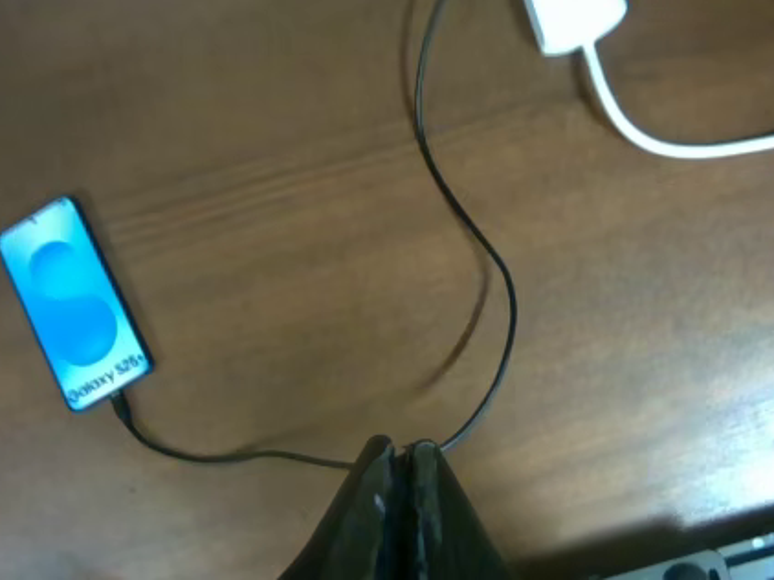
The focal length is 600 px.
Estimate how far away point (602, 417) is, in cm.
42.0
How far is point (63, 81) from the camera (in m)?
0.494
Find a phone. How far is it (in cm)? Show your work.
Position in the image: (76, 311)
Opposite edges: (31, 215), (113, 391)
Size in the image = √((113 - 31)² + (391 - 215)²) = 194 px
Physical size ≈ 15.8 cm
Depth = focal length × physical size / size in the image = 600 × 15.8 / 194 = 48.9 cm
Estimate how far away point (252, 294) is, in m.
0.456
